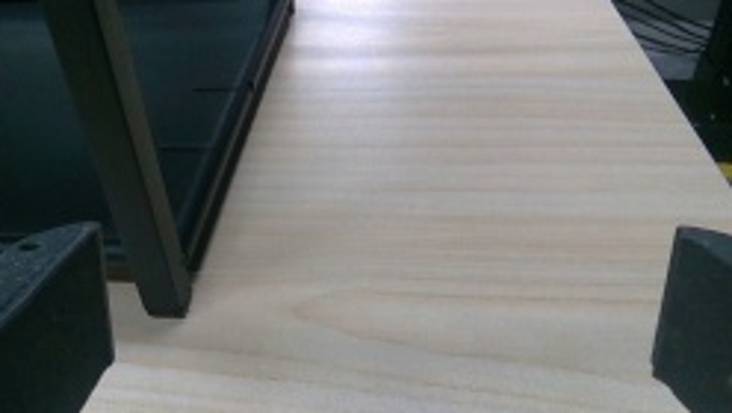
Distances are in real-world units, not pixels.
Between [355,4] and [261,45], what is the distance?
106mm

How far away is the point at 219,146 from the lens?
283mm

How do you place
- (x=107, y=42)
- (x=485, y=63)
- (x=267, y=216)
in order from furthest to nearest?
(x=485, y=63) > (x=267, y=216) > (x=107, y=42)

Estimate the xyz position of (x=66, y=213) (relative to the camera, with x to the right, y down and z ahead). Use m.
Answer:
(-0.123, 0.003, 0.255)

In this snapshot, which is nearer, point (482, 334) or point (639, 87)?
point (482, 334)

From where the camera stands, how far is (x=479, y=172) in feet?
0.95

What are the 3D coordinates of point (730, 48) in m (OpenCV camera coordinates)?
(0.571, -0.249, 1.049)

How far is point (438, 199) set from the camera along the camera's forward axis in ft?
0.90

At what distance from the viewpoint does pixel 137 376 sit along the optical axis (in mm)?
202

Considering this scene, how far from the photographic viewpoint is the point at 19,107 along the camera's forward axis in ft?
1.05

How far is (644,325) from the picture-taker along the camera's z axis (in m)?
0.22

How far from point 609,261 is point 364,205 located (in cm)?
9.7

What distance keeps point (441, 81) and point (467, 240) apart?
0.13 m

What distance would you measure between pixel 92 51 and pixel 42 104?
0.18 m

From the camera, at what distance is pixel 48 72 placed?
350 mm

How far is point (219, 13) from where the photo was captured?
0.41 meters

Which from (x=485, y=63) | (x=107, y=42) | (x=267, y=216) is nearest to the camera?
(x=107, y=42)

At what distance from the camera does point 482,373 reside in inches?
8.07

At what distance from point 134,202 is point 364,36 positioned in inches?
9.43

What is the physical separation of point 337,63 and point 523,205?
155 millimetres

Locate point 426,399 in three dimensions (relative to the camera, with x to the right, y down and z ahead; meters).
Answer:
(0.018, 0.059, 0.197)

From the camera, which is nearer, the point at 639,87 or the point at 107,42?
the point at 107,42

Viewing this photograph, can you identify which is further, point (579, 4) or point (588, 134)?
point (579, 4)
